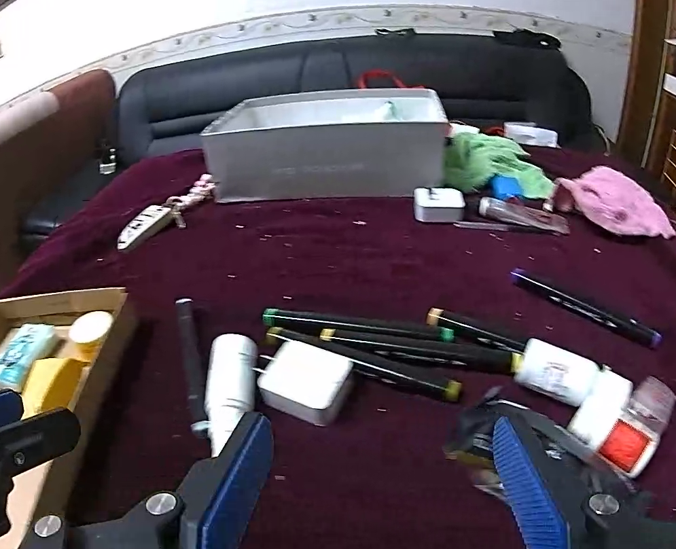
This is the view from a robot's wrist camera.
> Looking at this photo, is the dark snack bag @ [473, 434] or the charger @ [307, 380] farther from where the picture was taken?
The charger
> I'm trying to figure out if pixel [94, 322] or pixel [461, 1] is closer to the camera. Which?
Pixel [94, 322]
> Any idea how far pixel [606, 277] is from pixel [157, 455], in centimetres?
41.5 centimeters
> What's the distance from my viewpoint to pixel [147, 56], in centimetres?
154.1 centimeters
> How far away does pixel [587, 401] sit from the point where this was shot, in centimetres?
21.6 centimeters
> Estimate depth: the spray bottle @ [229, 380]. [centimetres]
26.5 centimeters
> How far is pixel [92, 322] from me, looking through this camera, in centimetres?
30.9 centimeters
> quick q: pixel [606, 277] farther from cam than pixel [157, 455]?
Yes
